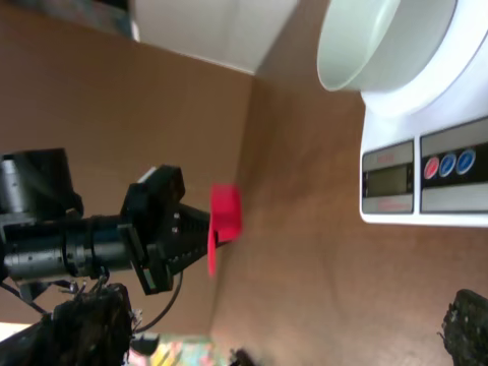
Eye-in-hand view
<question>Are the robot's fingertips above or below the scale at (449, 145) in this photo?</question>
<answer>below</answer>
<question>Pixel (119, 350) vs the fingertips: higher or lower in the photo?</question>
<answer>lower</answer>
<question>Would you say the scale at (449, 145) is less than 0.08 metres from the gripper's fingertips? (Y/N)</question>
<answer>N</answer>
